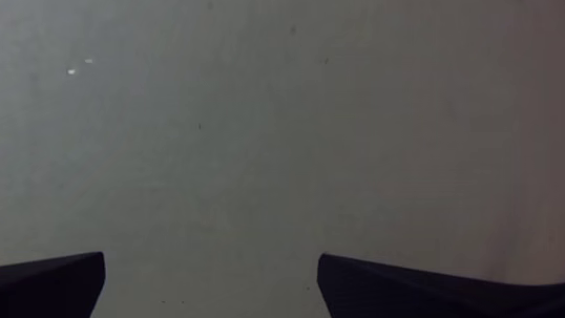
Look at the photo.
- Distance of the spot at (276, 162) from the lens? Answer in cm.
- 50.2 cm.
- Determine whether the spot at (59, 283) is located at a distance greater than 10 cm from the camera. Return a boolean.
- False
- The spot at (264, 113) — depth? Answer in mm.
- 489 mm.
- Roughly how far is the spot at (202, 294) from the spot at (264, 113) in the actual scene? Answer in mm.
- 276 mm.
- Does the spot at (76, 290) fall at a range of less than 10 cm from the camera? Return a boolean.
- True
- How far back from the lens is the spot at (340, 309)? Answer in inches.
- 3.7 in.
